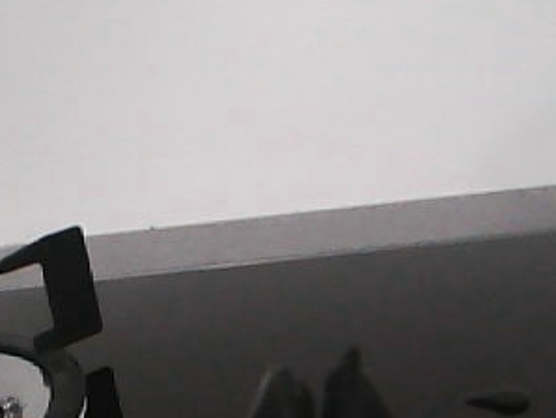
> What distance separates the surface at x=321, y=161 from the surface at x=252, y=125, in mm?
50 millimeters
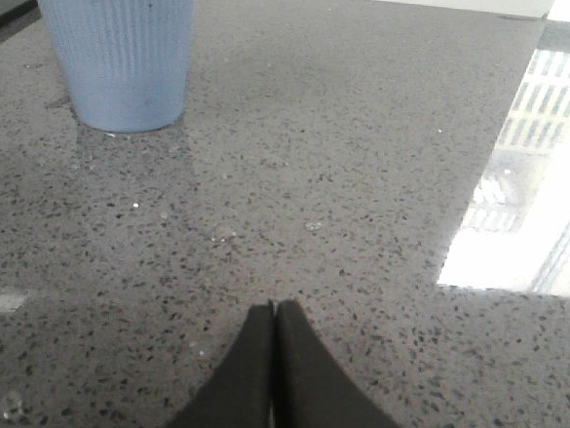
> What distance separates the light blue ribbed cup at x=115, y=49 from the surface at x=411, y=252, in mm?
159 millimeters
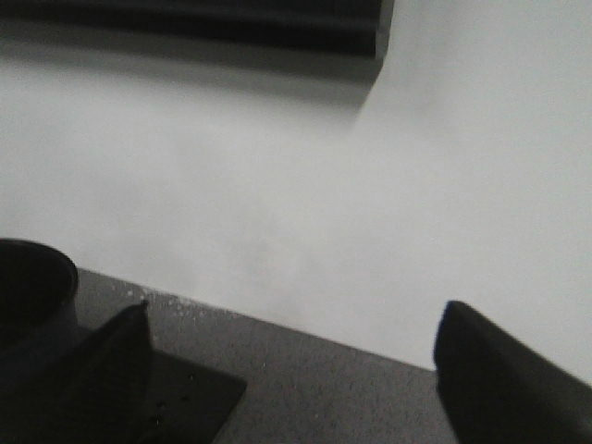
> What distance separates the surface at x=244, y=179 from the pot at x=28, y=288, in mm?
227 millimeters
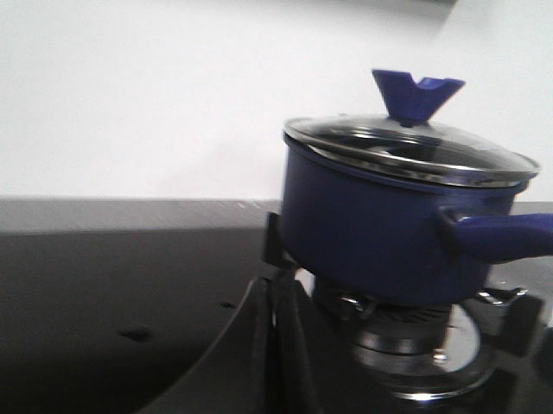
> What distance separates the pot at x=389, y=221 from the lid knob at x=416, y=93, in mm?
91 millimeters
